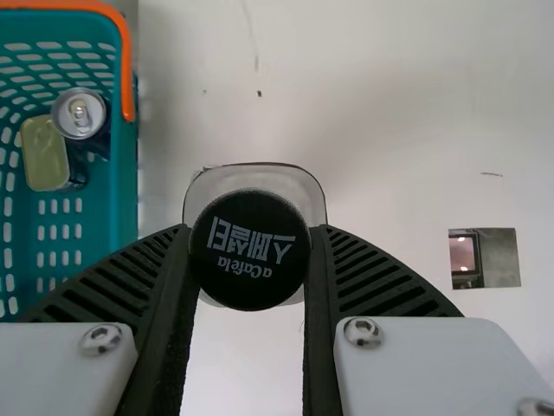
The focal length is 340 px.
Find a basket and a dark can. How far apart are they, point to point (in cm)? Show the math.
Basket: at (61, 45), depth ≈ 36.8 cm
Dark can: at (81, 119), depth ≈ 33.9 cm
Gap in the image plane ≈ 9.7 cm
Depth gap = 36.8 − 33.9 = 2.9 cm
Total distance = √(gap in the image plane² + depth gap²) = √(9.7² + 2.9²) = 10.1 cm
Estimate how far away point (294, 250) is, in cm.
10.9
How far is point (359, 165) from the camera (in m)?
0.35
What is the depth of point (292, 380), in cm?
32.5
